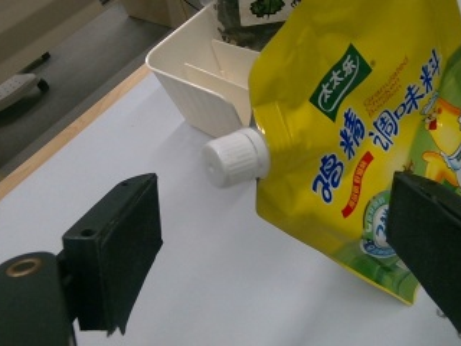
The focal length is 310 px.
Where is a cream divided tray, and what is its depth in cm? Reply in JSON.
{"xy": [218, 104], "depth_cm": 26.5}
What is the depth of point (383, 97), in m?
0.167
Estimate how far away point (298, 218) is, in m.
0.145
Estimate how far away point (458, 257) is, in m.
0.064
